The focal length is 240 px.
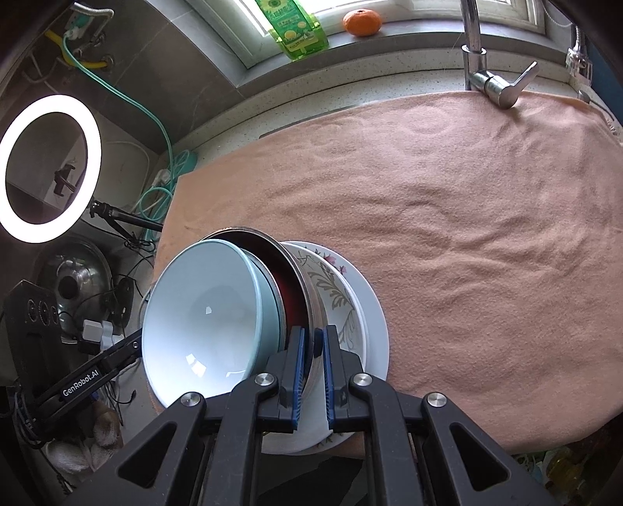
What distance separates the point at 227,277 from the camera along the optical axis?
146mm

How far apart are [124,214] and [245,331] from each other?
1.448 ft

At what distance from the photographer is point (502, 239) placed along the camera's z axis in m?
0.167

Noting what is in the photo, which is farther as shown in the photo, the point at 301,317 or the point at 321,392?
the point at 321,392

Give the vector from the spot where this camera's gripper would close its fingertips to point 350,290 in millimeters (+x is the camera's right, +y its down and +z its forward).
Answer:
(25, -23, 34)

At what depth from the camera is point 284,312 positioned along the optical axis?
0.125 meters

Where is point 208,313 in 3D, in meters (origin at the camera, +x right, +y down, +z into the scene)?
(-0.072, 0.030, 0.154)

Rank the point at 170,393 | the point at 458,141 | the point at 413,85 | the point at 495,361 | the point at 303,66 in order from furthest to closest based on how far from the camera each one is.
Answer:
the point at 303,66, the point at 413,85, the point at 458,141, the point at 495,361, the point at 170,393

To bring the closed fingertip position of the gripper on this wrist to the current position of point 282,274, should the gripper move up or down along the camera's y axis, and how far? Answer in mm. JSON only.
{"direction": "up", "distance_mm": 34}

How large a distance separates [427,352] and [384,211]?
0.135 metres

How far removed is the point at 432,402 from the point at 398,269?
0.495 ft

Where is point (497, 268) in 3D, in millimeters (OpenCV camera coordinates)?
(159, -2, 163)

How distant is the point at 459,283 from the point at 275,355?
0.163m

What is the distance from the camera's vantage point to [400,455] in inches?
1.73

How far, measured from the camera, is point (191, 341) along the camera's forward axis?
14.8 centimetres

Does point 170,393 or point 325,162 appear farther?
point 325,162

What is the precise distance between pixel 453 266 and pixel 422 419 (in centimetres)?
15.6

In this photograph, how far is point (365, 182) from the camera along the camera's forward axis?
0.238 meters

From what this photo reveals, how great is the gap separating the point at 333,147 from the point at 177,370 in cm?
29.2

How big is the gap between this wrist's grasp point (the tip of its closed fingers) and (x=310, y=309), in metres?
0.017

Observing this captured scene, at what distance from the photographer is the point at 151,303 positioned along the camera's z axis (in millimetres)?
147

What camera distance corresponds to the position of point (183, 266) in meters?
0.150

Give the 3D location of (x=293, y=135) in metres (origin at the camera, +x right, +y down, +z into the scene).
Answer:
(-0.029, -0.204, 0.323)

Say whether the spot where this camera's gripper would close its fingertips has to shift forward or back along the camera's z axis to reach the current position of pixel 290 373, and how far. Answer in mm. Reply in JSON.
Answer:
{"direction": "back", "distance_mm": 46}

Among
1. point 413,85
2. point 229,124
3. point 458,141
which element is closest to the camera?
point 458,141

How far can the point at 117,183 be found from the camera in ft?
1.485

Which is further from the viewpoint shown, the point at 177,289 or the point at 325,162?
the point at 325,162
